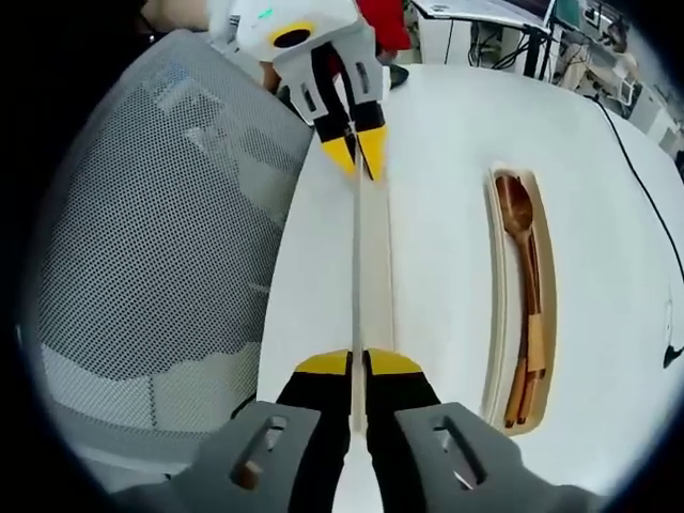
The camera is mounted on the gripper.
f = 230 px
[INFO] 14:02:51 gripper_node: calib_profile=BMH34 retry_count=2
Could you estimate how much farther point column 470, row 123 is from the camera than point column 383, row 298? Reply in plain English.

Point column 470, row 123 is farther by 6.7 cm.

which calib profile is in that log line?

BMH34

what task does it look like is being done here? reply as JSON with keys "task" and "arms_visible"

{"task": "handling a long pale lid-like piece near an open cutlery case", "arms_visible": 2}

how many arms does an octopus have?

Eight

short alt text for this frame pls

Two grippers holding a long pale strip

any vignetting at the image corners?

Yes, dark rounded corners

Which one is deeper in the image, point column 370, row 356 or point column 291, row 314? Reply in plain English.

The farther one is point column 291, row 314.

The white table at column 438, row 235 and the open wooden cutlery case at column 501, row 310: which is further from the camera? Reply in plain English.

The white table.

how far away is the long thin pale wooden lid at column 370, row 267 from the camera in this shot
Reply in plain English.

About 14.7 cm from the camera.

